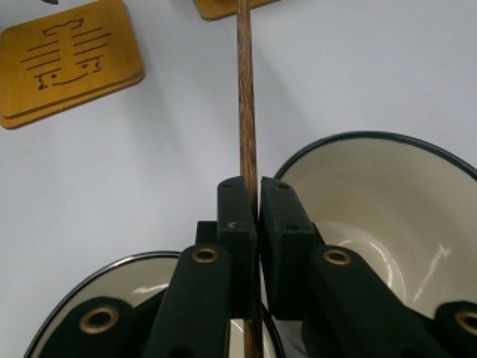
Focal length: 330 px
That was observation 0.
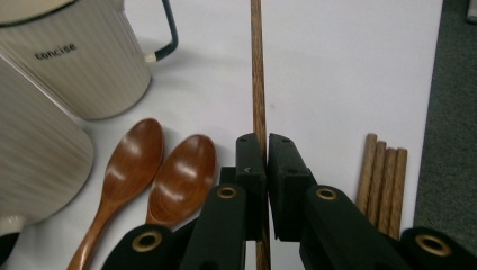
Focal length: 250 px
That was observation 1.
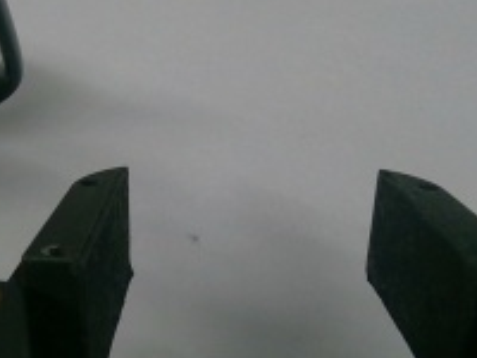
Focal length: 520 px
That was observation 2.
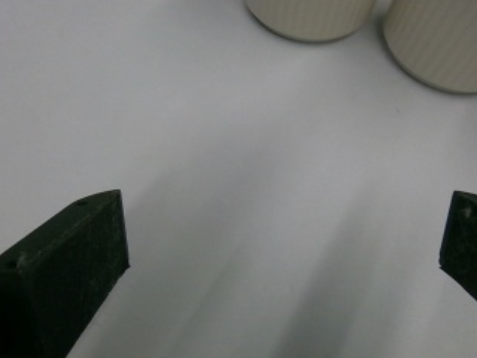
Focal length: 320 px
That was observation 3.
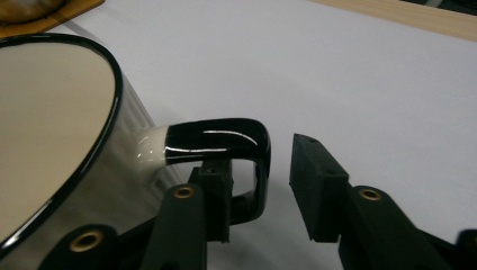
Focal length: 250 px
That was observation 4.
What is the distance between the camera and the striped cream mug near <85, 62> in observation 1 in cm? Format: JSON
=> {"value_cm": 16.8}
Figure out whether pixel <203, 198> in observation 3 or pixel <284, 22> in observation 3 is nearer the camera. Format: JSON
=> {"value": "pixel <203, 198> in observation 3"}
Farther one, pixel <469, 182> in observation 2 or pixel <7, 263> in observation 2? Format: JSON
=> {"value": "pixel <469, 182> in observation 2"}
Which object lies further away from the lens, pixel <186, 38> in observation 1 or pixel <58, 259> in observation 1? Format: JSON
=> {"value": "pixel <186, 38> in observation 1"}
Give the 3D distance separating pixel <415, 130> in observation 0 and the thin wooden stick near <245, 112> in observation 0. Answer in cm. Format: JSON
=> {"value_cm": 18.8}
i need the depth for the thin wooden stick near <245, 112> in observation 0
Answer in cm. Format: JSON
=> {"value_cm": 12.2}
